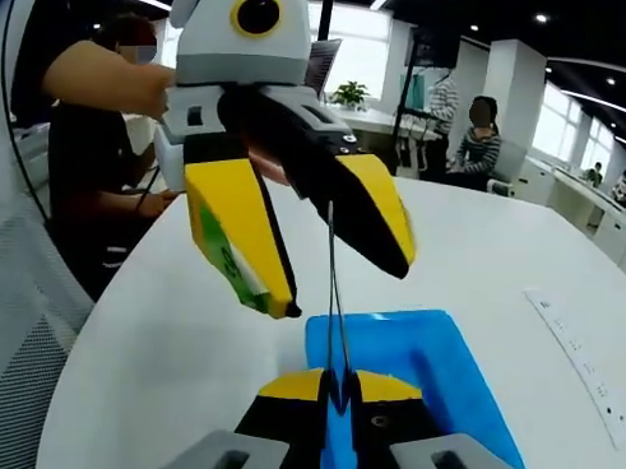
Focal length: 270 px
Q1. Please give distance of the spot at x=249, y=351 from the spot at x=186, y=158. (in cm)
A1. 19 cm.

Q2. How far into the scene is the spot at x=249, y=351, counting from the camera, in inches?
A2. 9 in.

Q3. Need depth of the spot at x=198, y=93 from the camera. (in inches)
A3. 4 in.

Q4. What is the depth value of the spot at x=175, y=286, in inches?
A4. 11 in.

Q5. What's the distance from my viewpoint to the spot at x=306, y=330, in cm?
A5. 18 cm.

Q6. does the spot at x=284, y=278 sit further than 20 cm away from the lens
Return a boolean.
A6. False

